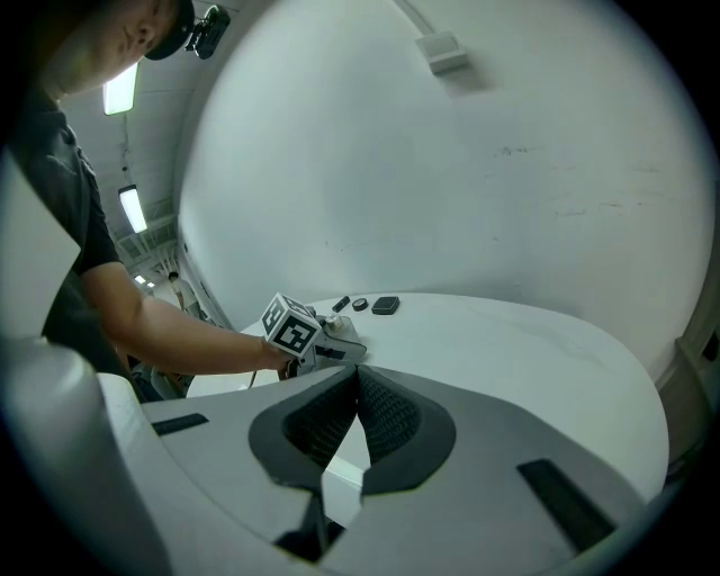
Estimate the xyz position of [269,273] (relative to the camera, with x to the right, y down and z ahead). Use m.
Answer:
(-0.515, -0.071, 0.896)

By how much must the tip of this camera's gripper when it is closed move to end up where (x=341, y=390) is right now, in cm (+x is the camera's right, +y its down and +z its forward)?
(-0.3, 0.4, -2.3)

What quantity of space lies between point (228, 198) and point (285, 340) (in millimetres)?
1030

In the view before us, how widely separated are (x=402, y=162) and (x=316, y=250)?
41.8 cm

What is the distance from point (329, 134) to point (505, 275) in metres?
0.61

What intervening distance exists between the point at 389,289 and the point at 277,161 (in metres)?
0.63

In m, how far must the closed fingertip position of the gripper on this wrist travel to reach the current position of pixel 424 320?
0.32

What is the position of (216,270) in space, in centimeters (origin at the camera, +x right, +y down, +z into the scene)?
(-153.3, -17.0, 149.3)

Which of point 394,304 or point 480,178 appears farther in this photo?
point 394,304

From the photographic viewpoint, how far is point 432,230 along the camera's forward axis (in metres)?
0.40

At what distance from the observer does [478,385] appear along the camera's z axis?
201mm

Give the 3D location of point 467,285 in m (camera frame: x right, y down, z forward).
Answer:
(0.291, -0.003, 0.418)

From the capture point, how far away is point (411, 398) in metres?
0.06

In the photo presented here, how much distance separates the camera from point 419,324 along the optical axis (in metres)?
0.38

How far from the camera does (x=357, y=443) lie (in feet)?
0.61

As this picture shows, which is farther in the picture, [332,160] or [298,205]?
[298,205]

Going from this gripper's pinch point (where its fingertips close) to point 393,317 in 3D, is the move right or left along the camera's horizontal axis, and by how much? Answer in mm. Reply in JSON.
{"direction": "right", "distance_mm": 92}

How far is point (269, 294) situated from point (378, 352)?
0.91m

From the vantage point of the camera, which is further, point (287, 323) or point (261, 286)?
point (261, 286)

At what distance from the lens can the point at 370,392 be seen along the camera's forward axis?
8.3cm

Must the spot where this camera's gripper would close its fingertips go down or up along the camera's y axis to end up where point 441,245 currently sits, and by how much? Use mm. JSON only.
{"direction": "up", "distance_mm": 158}

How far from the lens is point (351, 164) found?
1.344 ft

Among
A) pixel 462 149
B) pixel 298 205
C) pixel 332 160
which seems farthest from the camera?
pixel 298 205

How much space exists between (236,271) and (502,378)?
59.98 inches

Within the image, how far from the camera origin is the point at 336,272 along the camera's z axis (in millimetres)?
631

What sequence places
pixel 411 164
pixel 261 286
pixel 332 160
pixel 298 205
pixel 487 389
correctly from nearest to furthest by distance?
1. pixel 487 389
2. pixel 411 164
3. pixel 332 160
4. pixel 298 205
5. pixel 261 286

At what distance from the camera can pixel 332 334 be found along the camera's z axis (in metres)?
0.33
